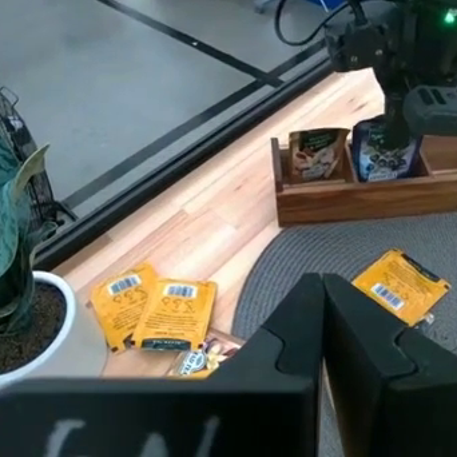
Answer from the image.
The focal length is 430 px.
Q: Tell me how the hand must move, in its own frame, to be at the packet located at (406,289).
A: right by 10.2 cm, down by 14.1 cm, forward by 25.8 cm
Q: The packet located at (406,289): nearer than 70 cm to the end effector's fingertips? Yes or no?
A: yes
